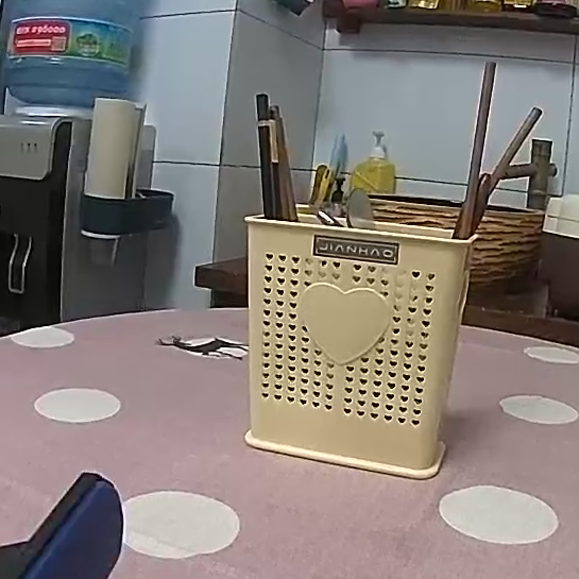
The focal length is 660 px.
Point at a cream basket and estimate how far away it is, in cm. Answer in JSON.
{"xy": [350, 310], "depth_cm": 39.7}
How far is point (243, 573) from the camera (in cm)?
28.6
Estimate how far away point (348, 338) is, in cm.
40.1
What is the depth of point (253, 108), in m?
1.244
